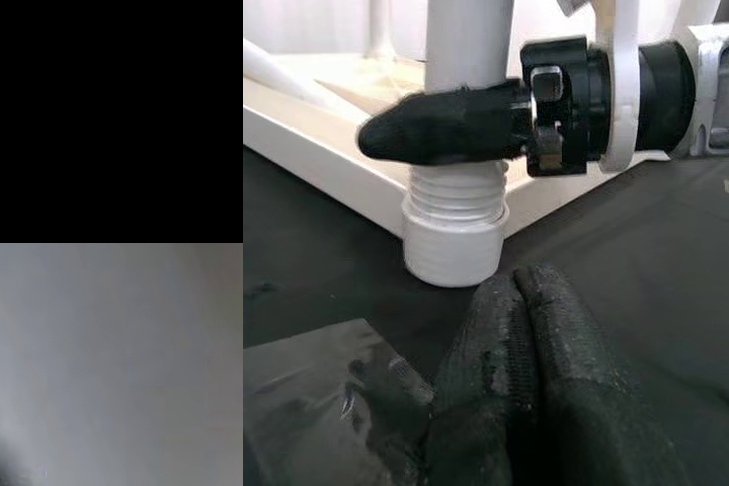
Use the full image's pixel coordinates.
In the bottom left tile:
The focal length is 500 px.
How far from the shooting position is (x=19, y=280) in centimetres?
5.2

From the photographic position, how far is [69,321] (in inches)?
2.05

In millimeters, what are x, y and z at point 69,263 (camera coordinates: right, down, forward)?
(-5, -10, 48)

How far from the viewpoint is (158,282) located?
0.047 m

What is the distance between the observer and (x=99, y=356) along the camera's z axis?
0.053 m

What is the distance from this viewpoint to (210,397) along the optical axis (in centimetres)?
5.2

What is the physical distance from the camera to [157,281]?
0.047 m

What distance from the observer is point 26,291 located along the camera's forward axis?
2.05 inches

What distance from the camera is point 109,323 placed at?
0.166ft

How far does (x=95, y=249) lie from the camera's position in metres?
0.047

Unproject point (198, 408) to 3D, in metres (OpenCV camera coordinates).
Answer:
(0.008, 0.005, 0.053)

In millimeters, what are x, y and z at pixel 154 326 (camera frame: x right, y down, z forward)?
(3, -4, 49)
